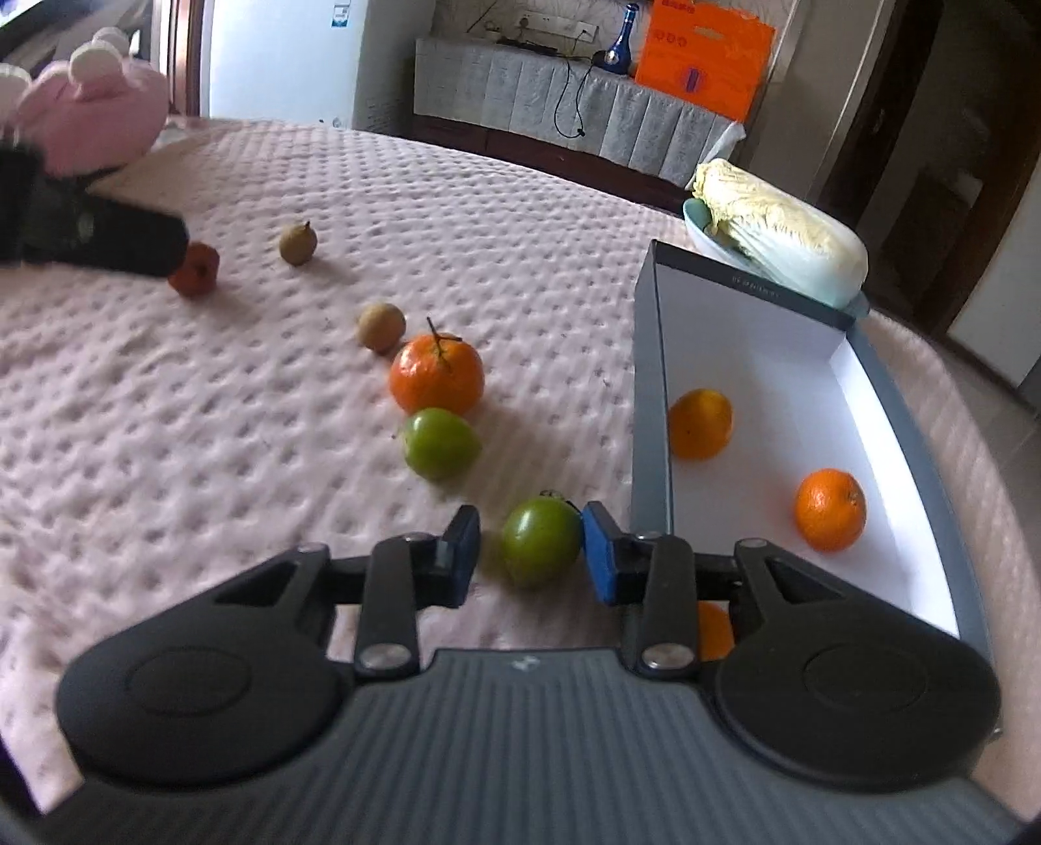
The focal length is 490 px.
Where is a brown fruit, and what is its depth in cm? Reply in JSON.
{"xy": [381, 327], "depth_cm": 22.1}
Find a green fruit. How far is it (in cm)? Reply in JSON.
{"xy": [542, 541], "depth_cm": 13.3}
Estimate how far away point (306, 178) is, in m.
0.370
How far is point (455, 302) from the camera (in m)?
0.273
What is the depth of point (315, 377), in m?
0.210
